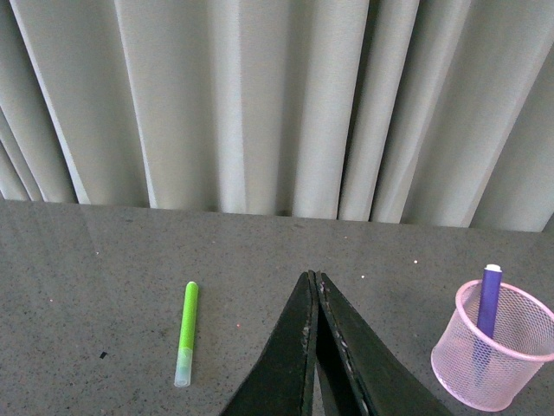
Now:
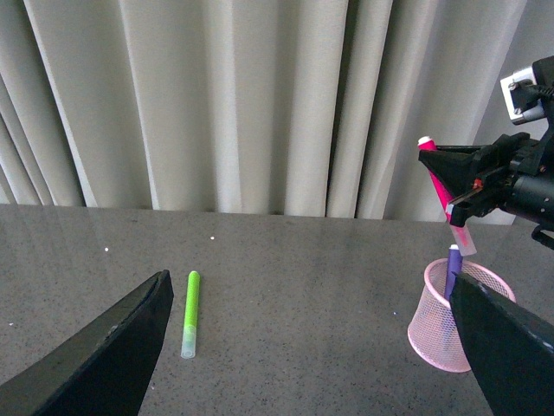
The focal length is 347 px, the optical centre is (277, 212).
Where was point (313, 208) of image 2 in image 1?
[324, 209]
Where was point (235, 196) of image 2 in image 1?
[239, 195]
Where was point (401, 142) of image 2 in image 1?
[424, 142]
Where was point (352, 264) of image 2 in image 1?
[367, 276]
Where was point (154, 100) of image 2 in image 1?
[150, 89]
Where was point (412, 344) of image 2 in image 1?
[437, 375]
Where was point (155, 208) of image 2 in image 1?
[152, 206]
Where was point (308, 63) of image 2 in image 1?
[324, 49]
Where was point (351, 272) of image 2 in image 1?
[366, 285]
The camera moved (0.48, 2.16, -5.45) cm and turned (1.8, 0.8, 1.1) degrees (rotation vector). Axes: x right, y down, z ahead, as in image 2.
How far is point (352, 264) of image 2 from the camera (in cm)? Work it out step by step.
Same point in image 1: (367, 276)
Lens distortion: small
Without the rotation = (367, 276) rotated by (-1.8, -0.8, -1.1) degrees = (364, 285)
Disparity in y = 285 - 264 = 21 px
Pixels from centre = 285 - 212 = 73 px
Depth = (focal length × move down - pixels from centre × move ahead) / disparity = (347 × 2.16 - 73 × (-5.45)) / 21 = (749.52 - (-397.85)) / 21 = 1147.37 / 21 = 54.6 cm
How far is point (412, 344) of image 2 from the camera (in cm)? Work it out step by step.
Same point in image 1: (437, 375)
Lens distortion: small
Without the rotation = (437, 375) rotated by (-1.8, -0.8, -1.1) degrees = (437, 384)
Disparity in y = 384 - 344 = 40 px
Pixels from centre = 384 - 212 = 172 px
Depth = (focal length × move down - pixels from centre × move ahead) / disparity = (347 × 2.16 - 172 × (-5.45)) / 40 = (749.52 - (-937.4)) / 40 = 1686.92 / 40 = 42.2 cm
